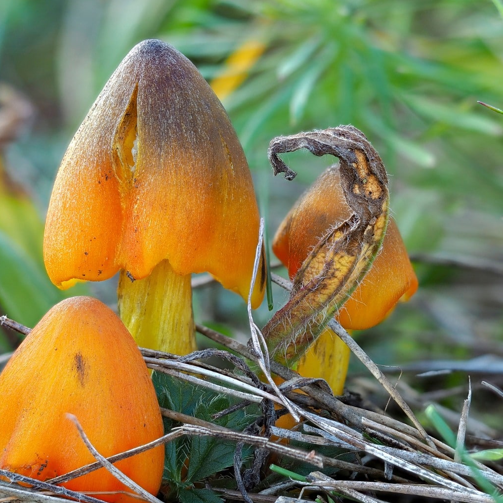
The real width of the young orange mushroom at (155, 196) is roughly 3 centimetres.
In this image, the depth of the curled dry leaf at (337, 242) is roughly 14 centimetres.
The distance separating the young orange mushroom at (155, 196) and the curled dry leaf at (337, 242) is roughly 3 centimetres.
